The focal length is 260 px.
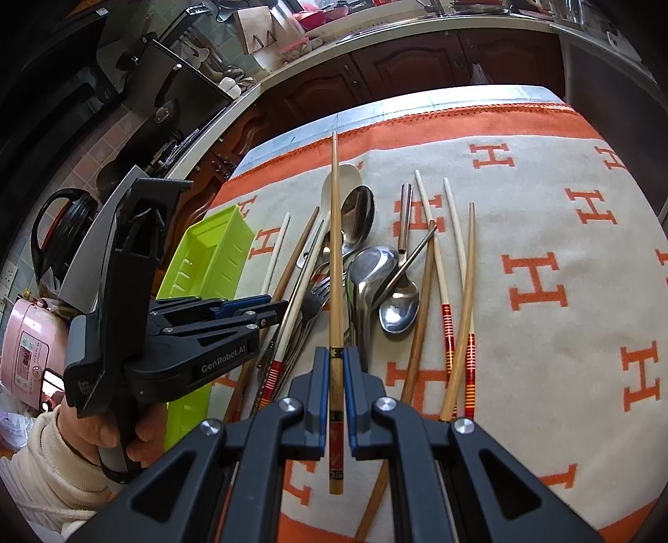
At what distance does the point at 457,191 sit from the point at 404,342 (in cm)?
14.6

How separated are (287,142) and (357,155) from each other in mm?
225

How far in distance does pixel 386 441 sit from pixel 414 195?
0.215 m

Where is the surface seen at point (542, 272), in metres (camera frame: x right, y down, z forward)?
(0.146, -0.011, 0.136)

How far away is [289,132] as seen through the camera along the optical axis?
0.474 m

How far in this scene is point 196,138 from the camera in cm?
57.4

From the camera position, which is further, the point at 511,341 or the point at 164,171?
the point at 164,171

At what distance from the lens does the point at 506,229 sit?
16.4 centimetres

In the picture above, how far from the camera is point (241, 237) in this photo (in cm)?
28.6

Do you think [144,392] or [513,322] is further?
[513,322]

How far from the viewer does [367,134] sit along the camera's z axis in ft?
1.022

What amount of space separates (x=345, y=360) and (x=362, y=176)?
225 millimetres

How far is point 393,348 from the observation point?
165 millimetres

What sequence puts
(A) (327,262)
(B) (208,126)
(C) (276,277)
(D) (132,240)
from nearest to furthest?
1. (D) (132,240)
2. (A) (327,262)
3. (C) (276,277)
4. (B) (208,126)

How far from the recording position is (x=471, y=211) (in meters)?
0.182

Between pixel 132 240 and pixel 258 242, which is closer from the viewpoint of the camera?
pixel 132 240

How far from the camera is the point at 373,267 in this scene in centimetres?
17.8

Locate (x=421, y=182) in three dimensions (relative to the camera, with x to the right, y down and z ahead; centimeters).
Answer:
(8.4, -10.2, 22.4)

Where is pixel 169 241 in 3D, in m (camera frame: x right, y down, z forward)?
(-0.379, -0.106, 0.490)

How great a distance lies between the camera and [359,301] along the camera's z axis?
0.169 metres

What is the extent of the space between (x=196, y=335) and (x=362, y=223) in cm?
15.5

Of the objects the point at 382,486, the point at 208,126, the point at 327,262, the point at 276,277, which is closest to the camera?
the point at 382,486

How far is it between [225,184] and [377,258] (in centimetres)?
42.5
